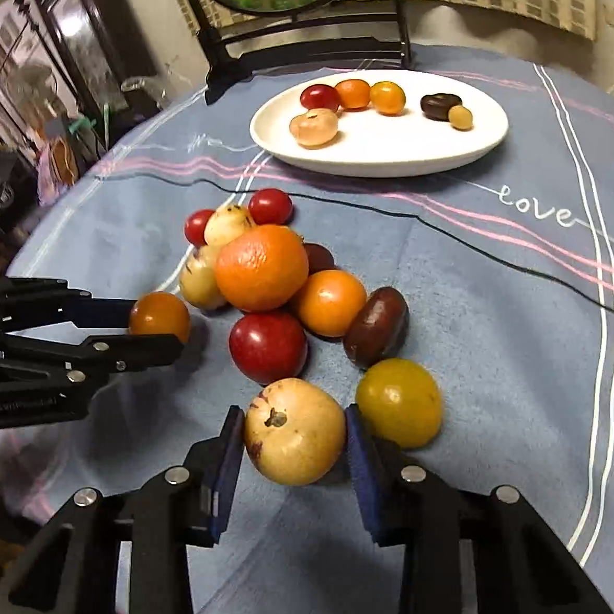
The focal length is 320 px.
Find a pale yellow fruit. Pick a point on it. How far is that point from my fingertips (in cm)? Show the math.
Where the fingertips would meet: at (299, 420), depth ≈ 12.9 cm
Pale yellow fruit: at (294, 432), depth ≈ 10.5 cm
Forward = object depth − fingertip depth = 10.5 − 12.9 = -2.4 cm
Right of the fingertips ≈ -0.2 cm
Down from the fingertips ≈ -0.3 cm
Distance = √(forward² + right² + down²) = √((-2.4)² + (-0.2)² + (-0.3)²) = 2.4 cm
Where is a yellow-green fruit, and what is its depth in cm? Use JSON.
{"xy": [399, 402], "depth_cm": 12.0}
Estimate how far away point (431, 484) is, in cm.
7.1
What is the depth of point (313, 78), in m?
0.38
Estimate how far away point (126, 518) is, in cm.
6.3
